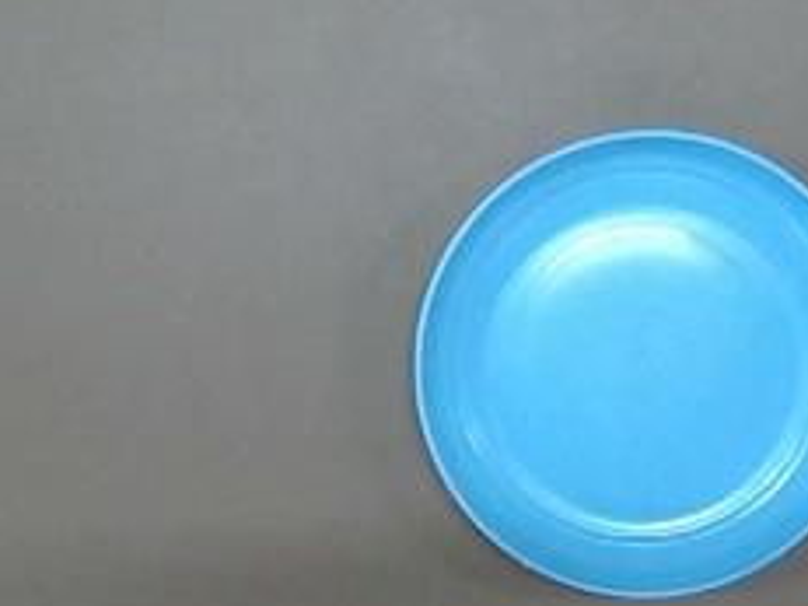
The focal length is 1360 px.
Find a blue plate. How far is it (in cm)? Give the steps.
Location: (648, 359)
Edges: (650, 134), (650, 597)
Size in pixels = 597 - 134 = 463 px
Physical size ≈ 19.6 cm
Depth = focal length * physical size / size in pixels = 1360 * 19.6 / 463 = 57.6 cm
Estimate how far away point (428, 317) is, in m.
0.567
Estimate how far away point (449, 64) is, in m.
0.581
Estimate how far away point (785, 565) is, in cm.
60.3
